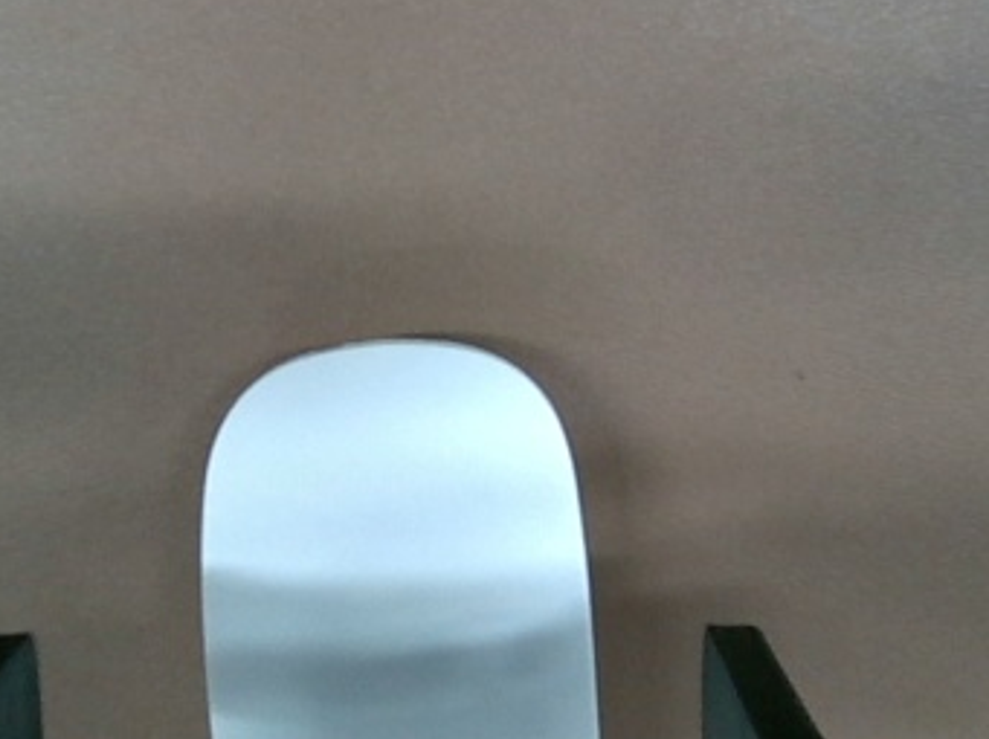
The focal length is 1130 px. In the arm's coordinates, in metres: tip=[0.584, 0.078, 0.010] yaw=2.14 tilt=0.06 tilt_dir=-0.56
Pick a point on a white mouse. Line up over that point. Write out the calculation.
White mouse: pixel (401, 636)
Spot straight below the gripper: (381, 631)
Offset right in the picture ≈ 0.003 m
Offset up in the picture ≈ -0.001 m
Picture right, in the arm's axes = (cos(yaw), sin(yaw)) = (cos(2.14), sin(2.14)) = (-0.539, 0.842)
Picture up, in the arm's axes = (-sin(yaw), cos(yaw)) = (-0.842, -0.539)
Move = offset right × picture right + offset up × picture up = 0.003 × (-0.539, 0.842) + (-0.001) × (-0.842, -0.539) = (-0.001, 0.003) m
Goal = tip + move = (0.584, 0.078) + (-0.001, 0.003) = (0.583, 0.081) m
Distance to move = √((-0.001)² + 0.003²) = 0.003 m
Lined up already (within 0.02 m)? 0.003 < 0.02, so yes
